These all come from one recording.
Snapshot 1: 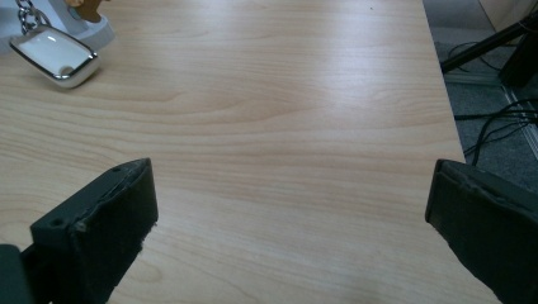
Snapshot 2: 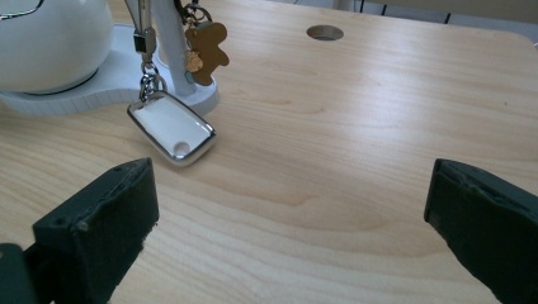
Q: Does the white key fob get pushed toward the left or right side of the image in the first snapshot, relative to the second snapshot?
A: left
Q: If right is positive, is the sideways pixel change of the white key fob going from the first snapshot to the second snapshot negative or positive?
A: positive
